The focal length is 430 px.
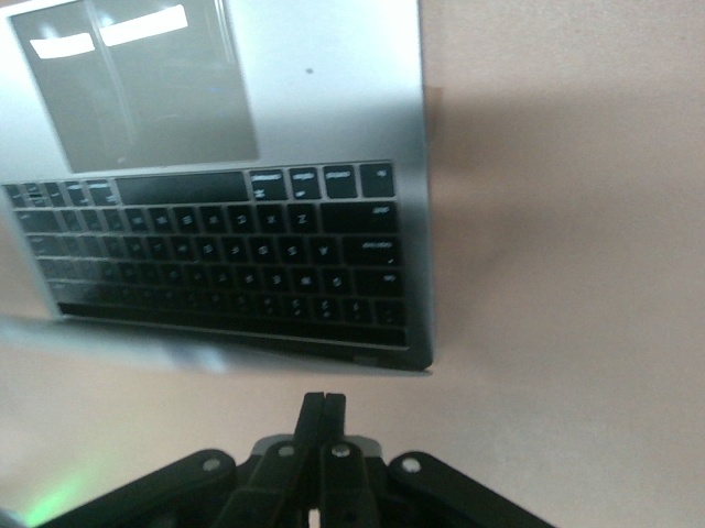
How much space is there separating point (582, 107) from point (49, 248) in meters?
0.339

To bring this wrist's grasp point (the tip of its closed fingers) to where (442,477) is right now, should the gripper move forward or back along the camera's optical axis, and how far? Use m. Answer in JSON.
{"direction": "back", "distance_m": 0.060}

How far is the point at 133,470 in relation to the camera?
1.363ft

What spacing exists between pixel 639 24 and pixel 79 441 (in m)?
0.538

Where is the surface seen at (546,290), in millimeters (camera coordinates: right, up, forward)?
(95, -13, 210)

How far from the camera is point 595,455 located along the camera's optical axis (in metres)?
0.245

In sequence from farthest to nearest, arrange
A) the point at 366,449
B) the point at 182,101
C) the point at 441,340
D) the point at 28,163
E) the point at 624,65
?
the point at 28,163 → the point at 441,340 → the point at 182,101 → the point at 624,65 → the point at 366,449

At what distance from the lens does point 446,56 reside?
180 mm

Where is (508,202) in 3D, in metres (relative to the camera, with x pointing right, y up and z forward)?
(0.071, 0.029, 0.198)

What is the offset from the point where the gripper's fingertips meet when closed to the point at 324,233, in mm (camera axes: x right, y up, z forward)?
(-6, 77, 63)

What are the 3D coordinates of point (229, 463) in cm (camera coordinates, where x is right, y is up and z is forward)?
(-3.3, -5.2, 11.1)

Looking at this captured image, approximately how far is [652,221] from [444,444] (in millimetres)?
179

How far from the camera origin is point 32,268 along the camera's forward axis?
1.039 ft

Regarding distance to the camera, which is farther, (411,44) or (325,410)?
(411,44)

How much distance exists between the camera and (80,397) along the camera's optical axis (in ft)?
1.272

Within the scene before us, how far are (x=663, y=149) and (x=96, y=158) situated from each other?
0.952ft

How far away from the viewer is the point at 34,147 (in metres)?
0.262

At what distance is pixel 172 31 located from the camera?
0.204 meters

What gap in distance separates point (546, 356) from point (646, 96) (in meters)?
0.131

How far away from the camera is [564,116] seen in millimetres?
176

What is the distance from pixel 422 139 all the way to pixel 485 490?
0.142 meters

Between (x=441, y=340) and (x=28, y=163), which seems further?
(x=28, y=163)

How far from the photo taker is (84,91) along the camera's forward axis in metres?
0.234

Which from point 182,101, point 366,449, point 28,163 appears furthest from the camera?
point 28,163

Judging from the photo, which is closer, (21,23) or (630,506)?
(21,23)

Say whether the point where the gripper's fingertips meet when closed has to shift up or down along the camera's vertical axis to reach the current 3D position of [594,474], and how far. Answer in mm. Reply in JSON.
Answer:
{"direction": "down", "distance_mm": 65}

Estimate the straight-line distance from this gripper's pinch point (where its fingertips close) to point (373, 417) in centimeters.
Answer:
12.9
